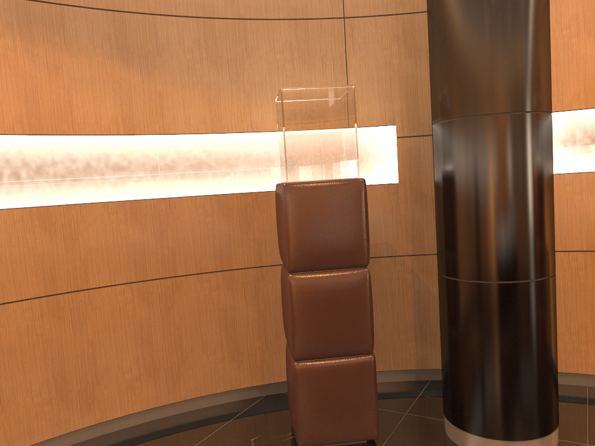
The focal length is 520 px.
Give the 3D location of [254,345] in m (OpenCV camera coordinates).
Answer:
(-0.30, 0.85, 3.57)

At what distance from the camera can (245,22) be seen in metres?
3.42

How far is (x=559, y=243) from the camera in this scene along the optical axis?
3427 millimetres

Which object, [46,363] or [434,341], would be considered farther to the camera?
[434,341]

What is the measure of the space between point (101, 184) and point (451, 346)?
224 cm

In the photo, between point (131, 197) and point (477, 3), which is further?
point (131, 197)

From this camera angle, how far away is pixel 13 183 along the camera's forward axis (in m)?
2.84

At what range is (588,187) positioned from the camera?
131 inches

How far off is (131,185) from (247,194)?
2.47 ft

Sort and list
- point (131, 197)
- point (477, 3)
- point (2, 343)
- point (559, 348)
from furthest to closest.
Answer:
1. point (559, 348)
2. point (131, 197)
3. point (2, 343)
4. point (477, 3)

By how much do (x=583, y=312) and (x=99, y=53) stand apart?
3.49 m

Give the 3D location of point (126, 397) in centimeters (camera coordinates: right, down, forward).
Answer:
(-107, 110, 324)

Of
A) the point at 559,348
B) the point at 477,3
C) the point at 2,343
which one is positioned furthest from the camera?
the point at 559,348

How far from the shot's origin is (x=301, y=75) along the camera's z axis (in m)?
3.52

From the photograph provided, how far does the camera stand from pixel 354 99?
2763mm

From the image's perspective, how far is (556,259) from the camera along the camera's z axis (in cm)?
344

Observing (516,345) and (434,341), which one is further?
(434,341)

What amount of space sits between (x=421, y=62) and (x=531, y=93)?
3.75 feet

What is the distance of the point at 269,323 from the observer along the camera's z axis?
11.8ft

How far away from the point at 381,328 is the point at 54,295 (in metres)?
2.16

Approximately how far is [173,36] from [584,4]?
2605 millimetres

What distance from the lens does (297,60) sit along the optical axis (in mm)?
3510

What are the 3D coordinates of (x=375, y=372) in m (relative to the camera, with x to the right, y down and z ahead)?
(0.43, 0.83, 2.86)
